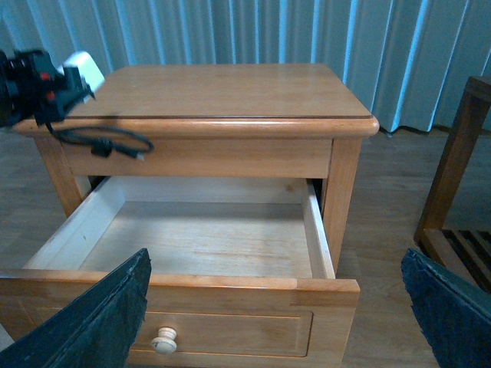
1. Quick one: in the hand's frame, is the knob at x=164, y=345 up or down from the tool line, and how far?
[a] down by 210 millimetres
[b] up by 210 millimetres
[a]
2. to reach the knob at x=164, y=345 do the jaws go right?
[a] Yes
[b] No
[b]
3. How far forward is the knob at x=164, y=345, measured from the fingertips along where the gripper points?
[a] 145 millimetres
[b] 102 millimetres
[b]
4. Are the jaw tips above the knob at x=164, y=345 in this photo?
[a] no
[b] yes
[b]
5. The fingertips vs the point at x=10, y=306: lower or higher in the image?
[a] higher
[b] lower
[a]
